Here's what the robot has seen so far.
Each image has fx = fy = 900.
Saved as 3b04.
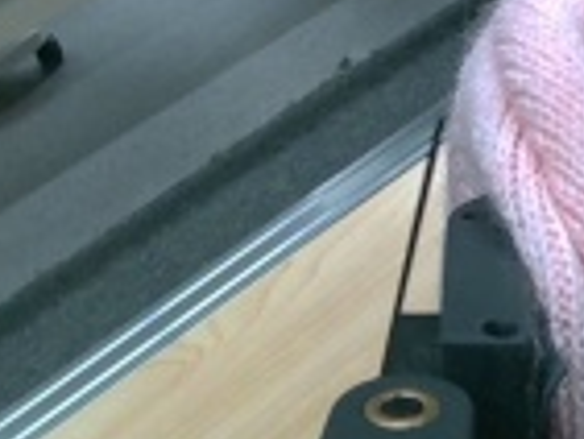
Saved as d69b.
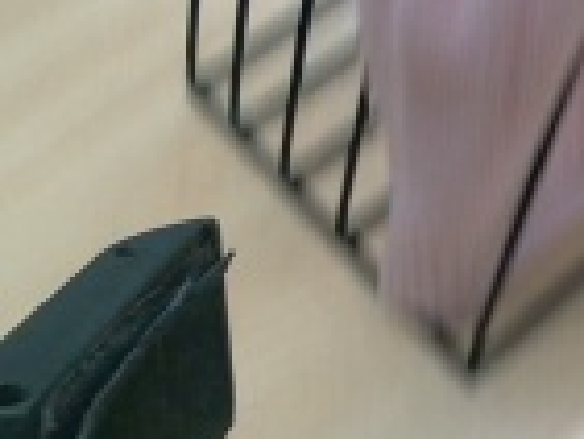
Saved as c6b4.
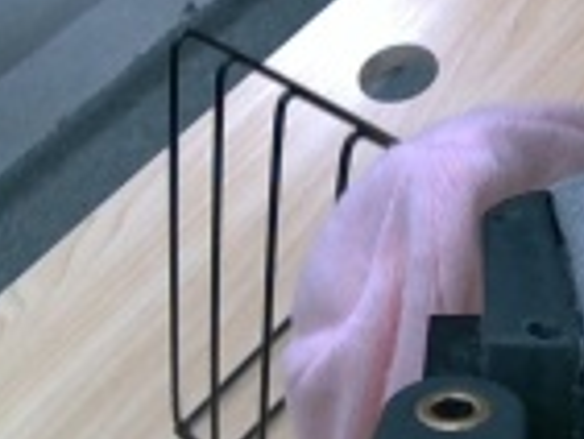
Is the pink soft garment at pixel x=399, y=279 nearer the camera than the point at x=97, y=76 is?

yes

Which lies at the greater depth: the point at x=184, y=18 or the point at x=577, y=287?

the point at x=184, y=18

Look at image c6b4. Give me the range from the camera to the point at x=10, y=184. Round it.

1.5 metres

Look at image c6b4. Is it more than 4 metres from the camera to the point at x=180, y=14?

no

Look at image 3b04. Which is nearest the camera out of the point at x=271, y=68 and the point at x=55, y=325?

the point at x=55, y=325

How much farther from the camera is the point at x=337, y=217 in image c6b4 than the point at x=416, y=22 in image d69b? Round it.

0.1 metres

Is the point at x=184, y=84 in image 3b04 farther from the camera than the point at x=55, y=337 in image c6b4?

yes

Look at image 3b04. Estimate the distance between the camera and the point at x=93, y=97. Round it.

1.8 metres

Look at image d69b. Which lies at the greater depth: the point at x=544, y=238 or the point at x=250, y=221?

the point at x=250, y=221

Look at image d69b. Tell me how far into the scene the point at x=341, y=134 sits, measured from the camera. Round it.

0.3 metres

